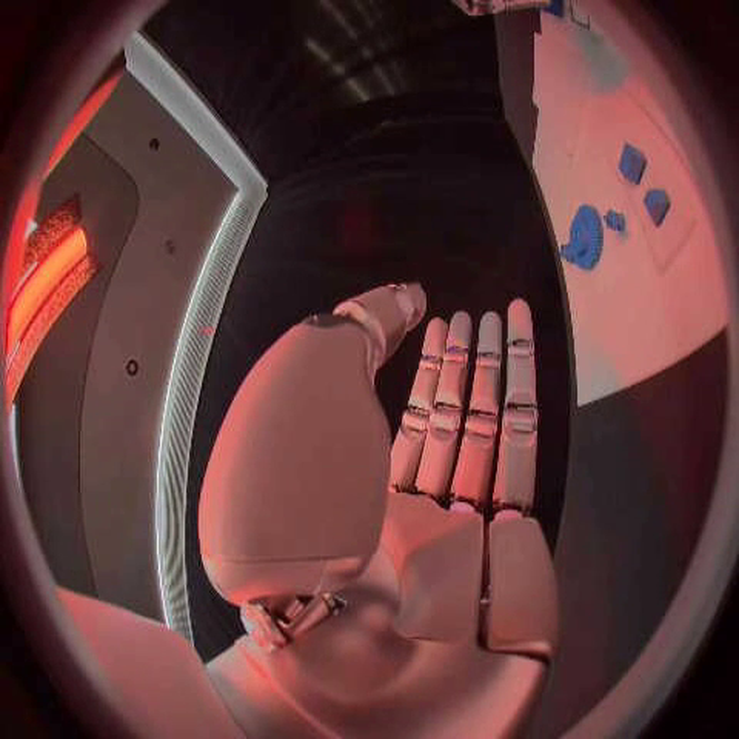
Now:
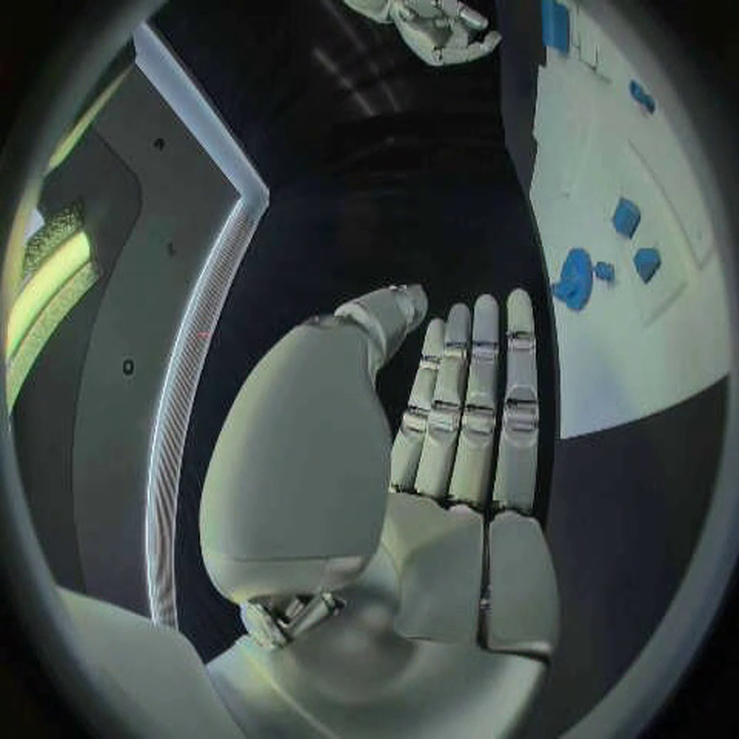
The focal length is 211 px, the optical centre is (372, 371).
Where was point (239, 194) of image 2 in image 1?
[236, 189]
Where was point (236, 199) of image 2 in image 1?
[234, 194]
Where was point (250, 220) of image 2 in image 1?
[248, 215]
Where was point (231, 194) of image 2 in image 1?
[229, 189]
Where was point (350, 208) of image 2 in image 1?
[348, 194]
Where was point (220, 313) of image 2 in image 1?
[222, 309]
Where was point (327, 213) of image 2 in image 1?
[325, 200]
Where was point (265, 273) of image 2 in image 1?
[265, 265]
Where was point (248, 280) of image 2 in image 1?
[248, 274]
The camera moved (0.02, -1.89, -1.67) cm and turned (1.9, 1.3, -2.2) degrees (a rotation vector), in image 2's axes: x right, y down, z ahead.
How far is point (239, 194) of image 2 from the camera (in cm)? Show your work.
Match in image 1: (236, 189)
Lens distortion: too large to triangulate
Estimated depth ≈ 121.6 cm
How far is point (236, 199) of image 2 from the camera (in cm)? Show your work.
Match in image 1: (234, 194)
Lens distortion: too large to triangulate
Estimated depth ≈ 120.3 cm
